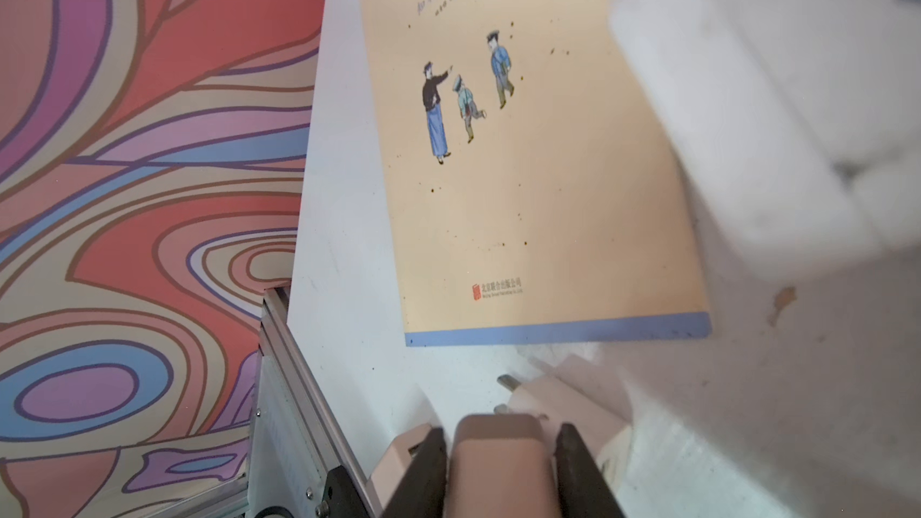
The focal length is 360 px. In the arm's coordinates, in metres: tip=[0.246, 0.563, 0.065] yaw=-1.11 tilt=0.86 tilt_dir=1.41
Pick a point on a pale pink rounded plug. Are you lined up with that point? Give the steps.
Pale pink rounded plug: at (498, 481)
Spot straight below the gripper: (600, 388)
Gap right in the image ≈ 0.012 m (measured parallel to the ground, though from here the point appears left of the landing spot)
Gap up in the image ≈ 0.003 m
Image right, in the arm's axes = (cos(yaw), sin(yaw)) = (cos(-1.11), sin(-1.11)) = (0.445, -0.896)
Image up, in the arm's axes = (-sin(yaw), cos(yaw)) = (0.896, 0.445)
Move = gap right * image right + gap up * image up = 0.012 * (0.445, -0.896) + 0.003 * (0.896, 0.445) = (0.008, -0.009) m
Target = tip + move = (0.246, 0.563) + (0.008, -0.009) = (0.254, 0.554) m
Length of the move = sqrt(0.008^2 + (-0.009)^2) = 0.012 m
Lined up (within 0.02 m)? 0.012 < 0.02, so yes
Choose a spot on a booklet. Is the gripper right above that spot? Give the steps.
Booklet: at (533, 141)
Spot straight below the gripper: (600, 388)
Gap right in the image ≈ -0.028 m
Gap up in the image ≈ 0.087 m
Image right, in the arm's axes = (cos(yaw), sin(yaw)) = (cos(-1.11), sin(-1.11)) = (0.445, -0.896)
Image up, in the arm's axes = (-sin(yaw), cos(yaw)) = (0.896, 0.445)
Move = gap right * image right + gap up * image up = -0.028 * (0.445, -0.896) + 0.087 * (0.896, 0.445) = (0.065, 0.064) m
Target = tip + move = (0.246, 0.563) + (0.065, 0.064) = (0.311, 0.627) m
Length of the move = sqrt(0.065^2 + 0.064^2) = 0.091 m
Lined up (within 0.02 m)? 0.091 >= 0.02, so no
